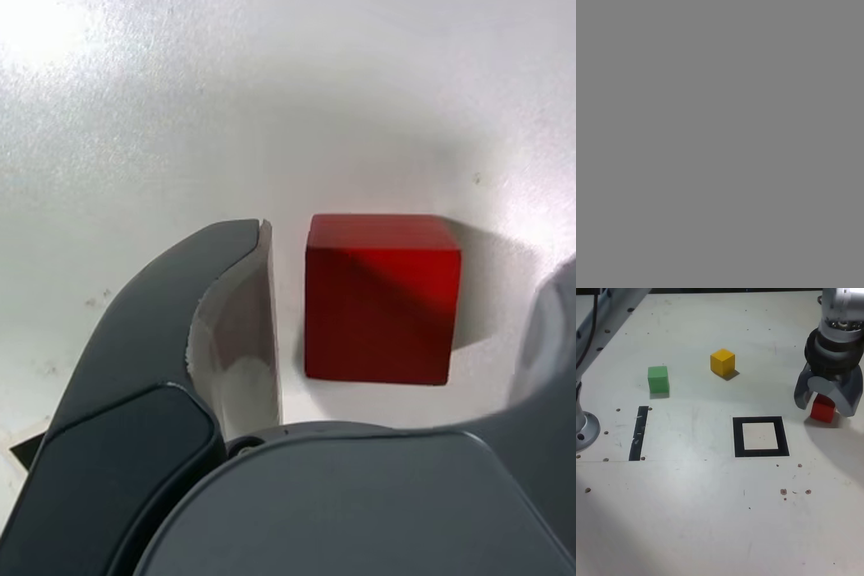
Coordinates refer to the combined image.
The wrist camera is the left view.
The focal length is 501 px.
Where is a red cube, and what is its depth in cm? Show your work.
Location: (384, 299)
Edges: (305, 296), (457, 301)
Size in pixels = √((457 − 305)² + (301 − 296)²) = 152 px
True size ≈ 3.9 cm
Distance from the camera = focal length × true size ÷ size in pixels = 501 × 3.9 ÷ 152 = 12.9 cm
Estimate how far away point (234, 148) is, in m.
0.16
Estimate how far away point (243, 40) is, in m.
0.15
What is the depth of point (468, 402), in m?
0.18
